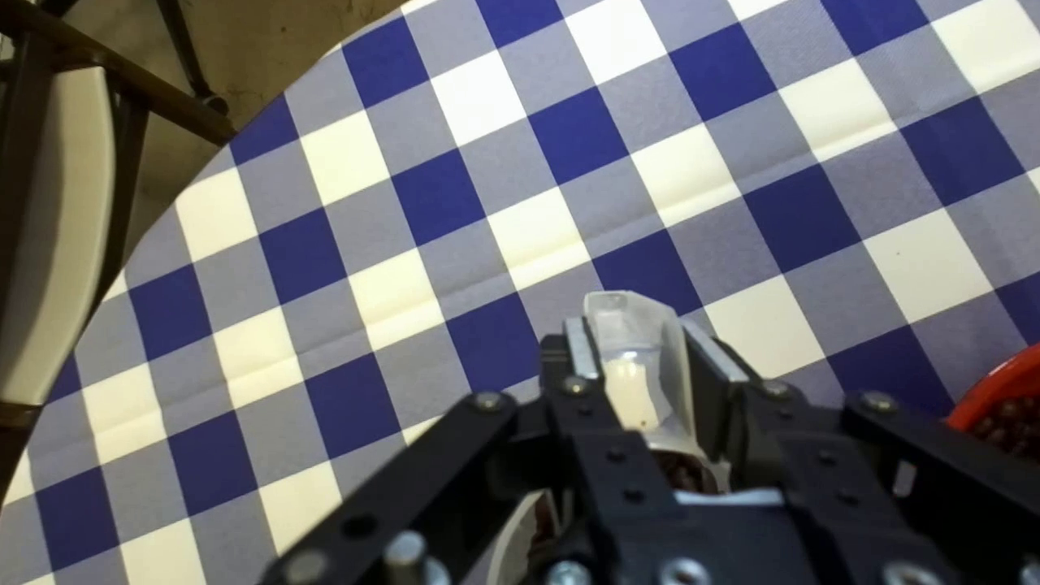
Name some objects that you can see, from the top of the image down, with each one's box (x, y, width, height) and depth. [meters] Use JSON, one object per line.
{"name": "chair", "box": [0, 0, 235, 444], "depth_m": 0.701}
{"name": "chair", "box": [40, 0, 188, 115], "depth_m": 1.071}
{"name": "red bowl", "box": [947, 344, 93, 87], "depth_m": 0.248}

